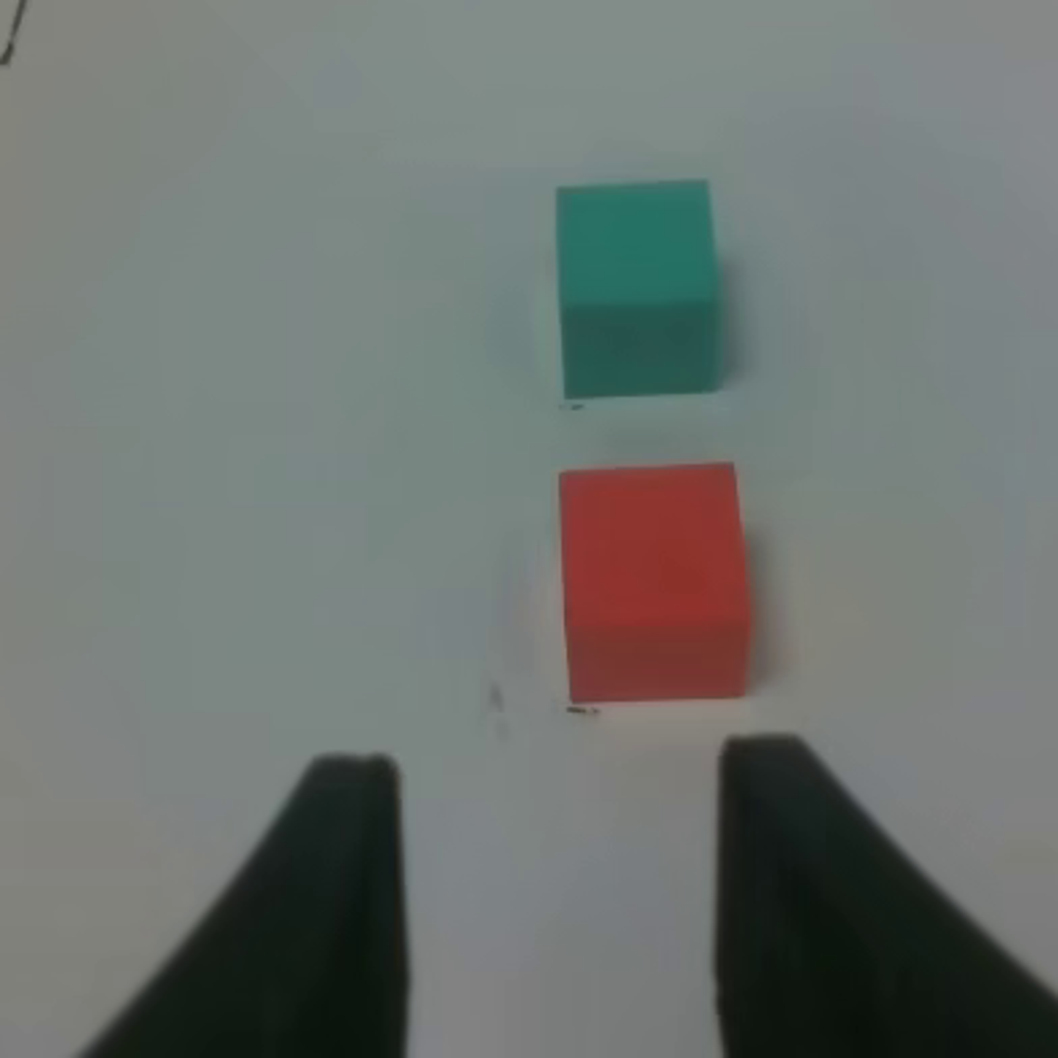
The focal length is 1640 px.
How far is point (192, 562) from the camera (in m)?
0.406
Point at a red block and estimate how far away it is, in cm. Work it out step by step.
Location: (657, 565)
Opposite edges: (651, 470), (662, 696)
Size in pixels = sqrt((662 - 651)^2 + (696 - 470)^2) = 226 px
True size: about 5.2 cm
Distance = focal length * true size / size in pixels = 1640 * 5.2 / 226 = 37.7 cm
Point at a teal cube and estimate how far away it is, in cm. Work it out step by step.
Location: (638, 263)
Opposite edges: (635, 184), (645, 391)
Size in pixels = sqrt((645 - 635)^2 + (391 - 184)^2) = 207 px
True size: about 5.3 cm
Distance = focal length * true size / size in pixels = 1640 * 5.3 / 207 = 42.0 cm
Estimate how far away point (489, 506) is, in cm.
41.1
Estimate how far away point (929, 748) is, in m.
0.366
